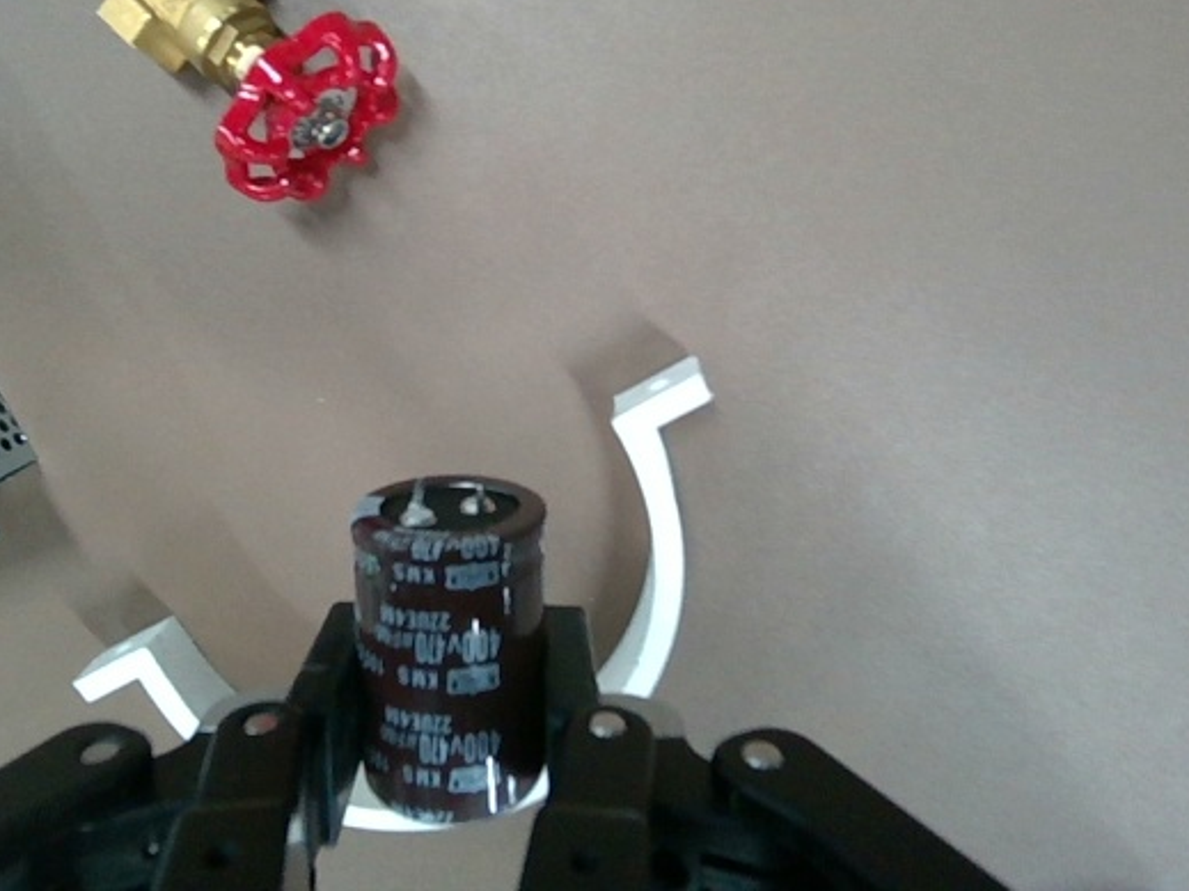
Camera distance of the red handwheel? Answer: about 7.7 in
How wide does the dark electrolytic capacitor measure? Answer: about 1.1 in
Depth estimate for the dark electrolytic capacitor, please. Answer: about 4.9 in
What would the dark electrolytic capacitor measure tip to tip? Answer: about 2.0 in
